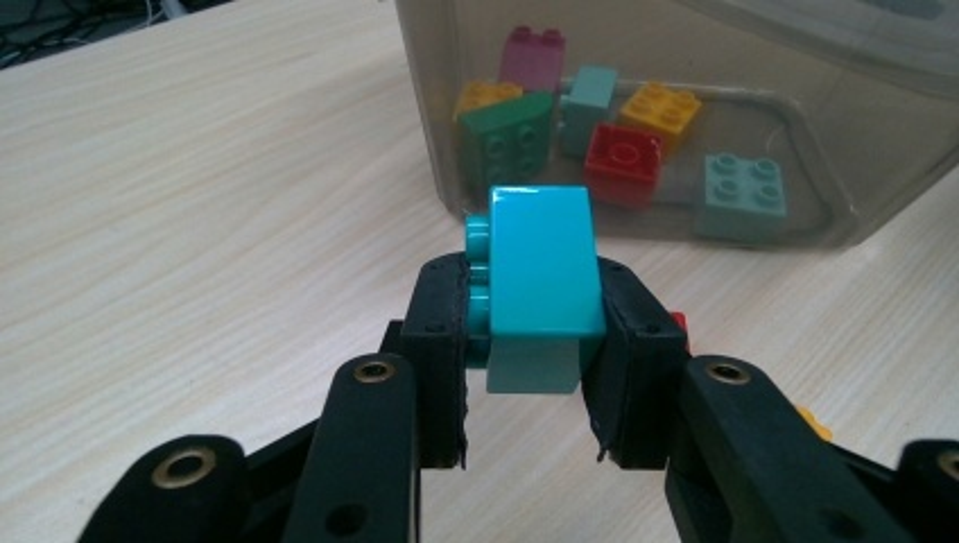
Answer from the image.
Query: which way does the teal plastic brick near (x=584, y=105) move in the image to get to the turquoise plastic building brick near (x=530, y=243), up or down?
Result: down
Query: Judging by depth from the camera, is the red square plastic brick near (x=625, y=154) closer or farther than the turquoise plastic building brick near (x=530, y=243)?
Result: farther
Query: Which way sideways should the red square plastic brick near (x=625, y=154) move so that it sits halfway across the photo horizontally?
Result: left
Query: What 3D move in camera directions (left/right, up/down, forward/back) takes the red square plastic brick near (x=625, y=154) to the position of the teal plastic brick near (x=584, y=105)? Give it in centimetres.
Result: 1.9 left / 1.2 up / 1.8 back
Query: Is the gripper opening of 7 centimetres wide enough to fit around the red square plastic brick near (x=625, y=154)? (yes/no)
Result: Yes.
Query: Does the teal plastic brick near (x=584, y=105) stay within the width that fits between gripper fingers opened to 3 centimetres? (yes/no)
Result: Yes.
